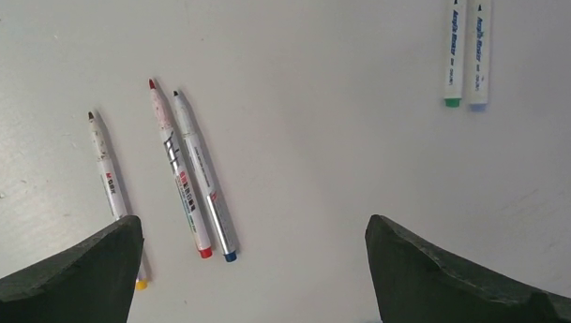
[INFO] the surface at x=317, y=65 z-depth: 306 mm
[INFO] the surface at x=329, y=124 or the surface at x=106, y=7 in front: The surface at x=106, y=7
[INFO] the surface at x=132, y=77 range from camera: 278 mm
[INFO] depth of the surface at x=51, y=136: 270 mm
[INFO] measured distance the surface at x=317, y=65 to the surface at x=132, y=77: 134 mm
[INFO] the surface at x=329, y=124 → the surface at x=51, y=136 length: 201 mm
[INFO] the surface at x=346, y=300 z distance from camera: 335 mm
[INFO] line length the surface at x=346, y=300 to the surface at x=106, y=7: 287 mm
